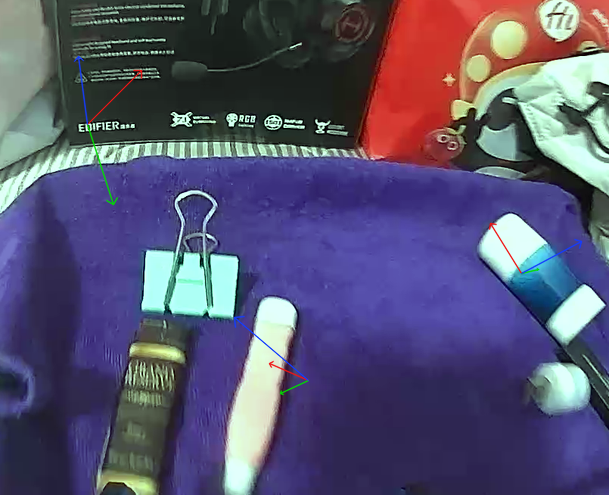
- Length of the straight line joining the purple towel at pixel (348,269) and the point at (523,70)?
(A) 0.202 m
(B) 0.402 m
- A
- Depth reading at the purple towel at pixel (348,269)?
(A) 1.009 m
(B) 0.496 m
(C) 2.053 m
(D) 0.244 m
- D
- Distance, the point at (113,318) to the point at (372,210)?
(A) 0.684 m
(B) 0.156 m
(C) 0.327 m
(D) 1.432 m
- B
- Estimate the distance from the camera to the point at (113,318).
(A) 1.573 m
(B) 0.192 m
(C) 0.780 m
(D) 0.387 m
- B
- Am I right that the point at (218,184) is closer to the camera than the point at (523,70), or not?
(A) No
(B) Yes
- B
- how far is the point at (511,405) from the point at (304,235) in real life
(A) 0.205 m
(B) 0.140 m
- B
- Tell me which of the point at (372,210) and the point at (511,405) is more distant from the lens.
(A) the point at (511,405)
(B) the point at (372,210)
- B
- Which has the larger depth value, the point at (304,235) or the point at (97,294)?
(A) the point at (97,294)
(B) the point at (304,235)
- B
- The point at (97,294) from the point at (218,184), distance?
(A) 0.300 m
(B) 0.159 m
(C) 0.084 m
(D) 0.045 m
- C
